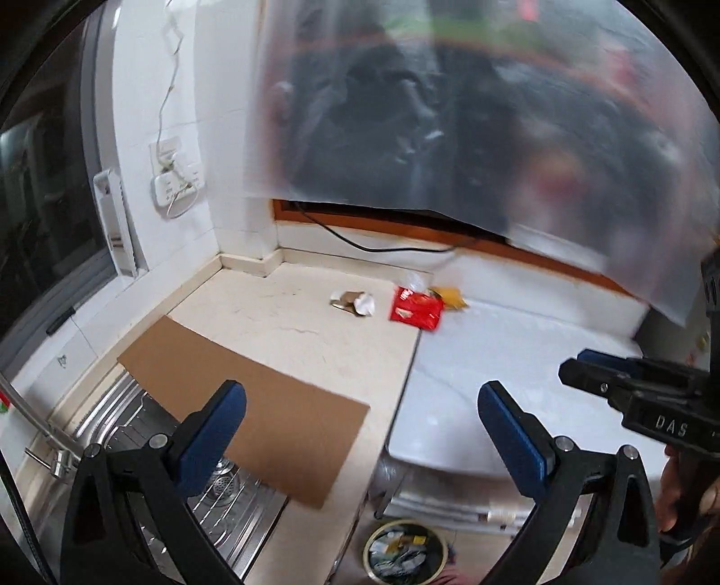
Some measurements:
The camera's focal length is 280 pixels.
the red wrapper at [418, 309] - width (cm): 10
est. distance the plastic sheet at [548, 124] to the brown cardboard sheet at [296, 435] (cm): 60
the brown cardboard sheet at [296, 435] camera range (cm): 33
